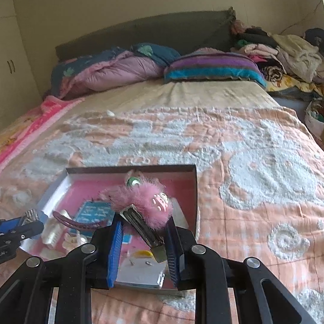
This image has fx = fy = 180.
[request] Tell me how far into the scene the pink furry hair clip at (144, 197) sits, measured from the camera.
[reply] ~0.113 meters
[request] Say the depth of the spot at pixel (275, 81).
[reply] ~1.131 meters
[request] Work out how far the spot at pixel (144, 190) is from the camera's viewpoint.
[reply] ~0.116 meters
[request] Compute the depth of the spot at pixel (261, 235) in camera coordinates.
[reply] ~0.231 meters
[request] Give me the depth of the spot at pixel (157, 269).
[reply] ~0.188 meters
